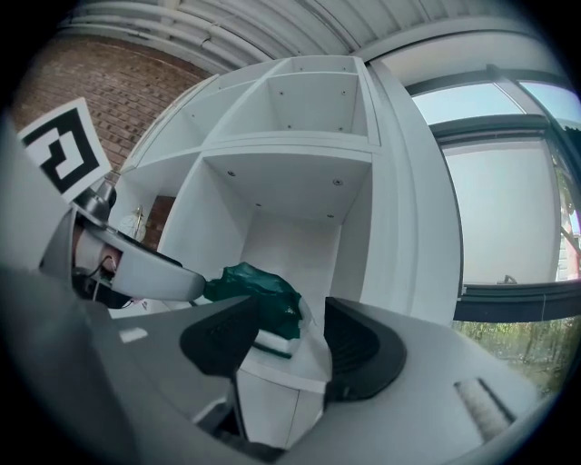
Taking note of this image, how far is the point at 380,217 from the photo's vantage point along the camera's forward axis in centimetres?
11.4

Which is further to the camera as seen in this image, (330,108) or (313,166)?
(330,108)

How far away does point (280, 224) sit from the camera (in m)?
0.376

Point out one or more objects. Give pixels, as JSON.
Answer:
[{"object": "pack", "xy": [278, 301]}]

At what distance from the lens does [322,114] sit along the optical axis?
1.176ft

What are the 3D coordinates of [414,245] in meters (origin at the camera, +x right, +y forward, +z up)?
(0.268, 0.239, -0.036)

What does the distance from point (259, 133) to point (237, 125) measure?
0.399ft

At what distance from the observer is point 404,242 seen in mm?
255

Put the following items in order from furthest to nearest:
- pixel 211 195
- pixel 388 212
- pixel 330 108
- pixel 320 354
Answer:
pixel 330 108 → pixel 320 354 → pixel 211 195 → pixel 388 212

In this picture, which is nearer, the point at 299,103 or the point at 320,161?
the point at 320,161

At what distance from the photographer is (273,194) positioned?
0.900 ft

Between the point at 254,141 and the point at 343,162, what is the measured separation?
0.421 ft

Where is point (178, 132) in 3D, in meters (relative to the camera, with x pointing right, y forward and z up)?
(-0.479, 0.403, 0.410)

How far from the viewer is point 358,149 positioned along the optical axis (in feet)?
0.461

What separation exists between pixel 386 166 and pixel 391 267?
4.26 inches

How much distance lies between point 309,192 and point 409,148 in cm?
37.3

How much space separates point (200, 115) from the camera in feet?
1.355

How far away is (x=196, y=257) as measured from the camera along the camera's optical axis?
0.714ft
